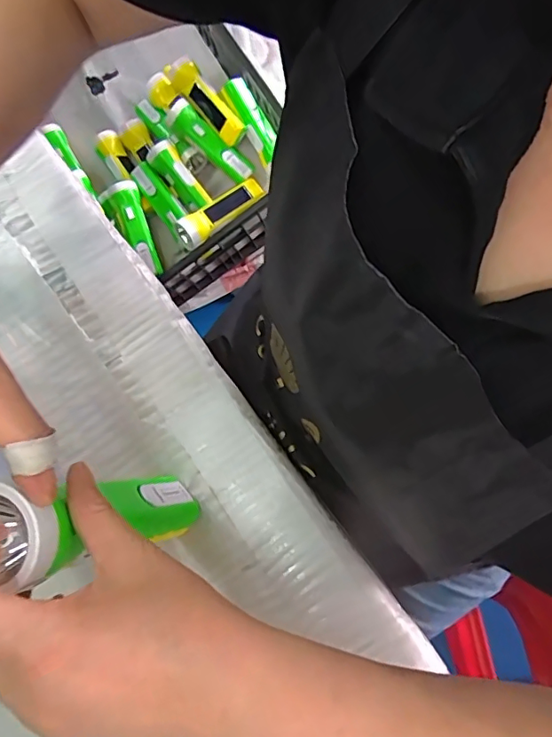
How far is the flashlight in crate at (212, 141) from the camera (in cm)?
92.2
